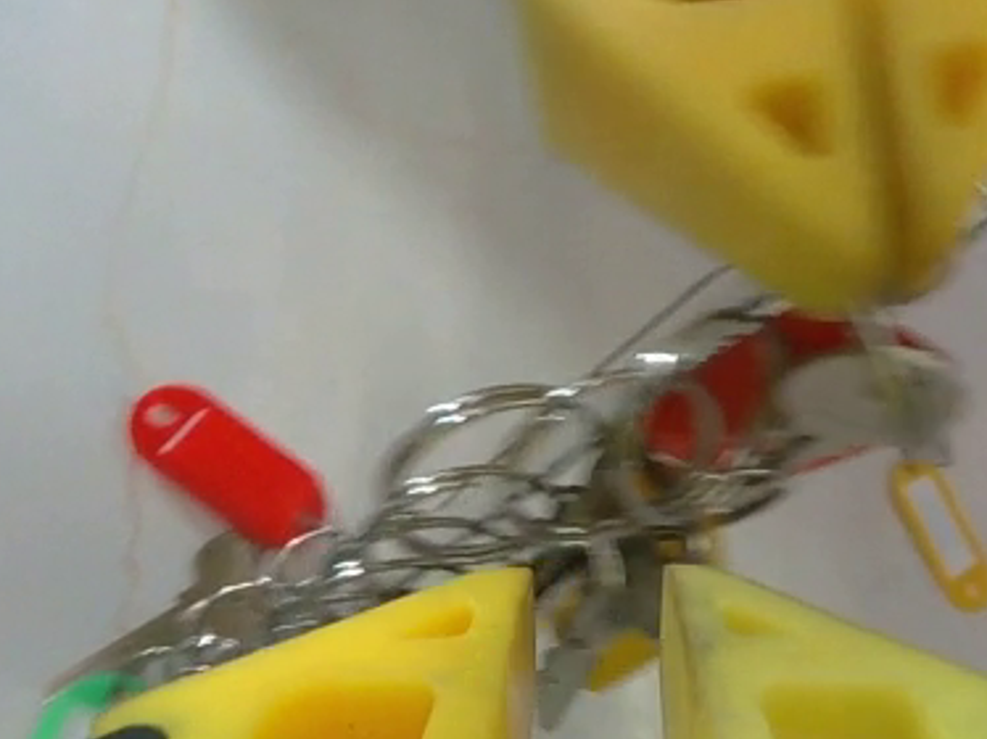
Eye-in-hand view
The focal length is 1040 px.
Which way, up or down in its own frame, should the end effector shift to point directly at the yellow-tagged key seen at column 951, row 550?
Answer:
down
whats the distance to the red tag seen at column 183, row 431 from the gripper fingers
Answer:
160 millimetres
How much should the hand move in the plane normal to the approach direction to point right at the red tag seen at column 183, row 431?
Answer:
left by 90 millimetres, then down by 65 millimetres
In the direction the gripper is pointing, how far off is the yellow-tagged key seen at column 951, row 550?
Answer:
172 millimetres
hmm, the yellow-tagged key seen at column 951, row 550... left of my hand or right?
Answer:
right
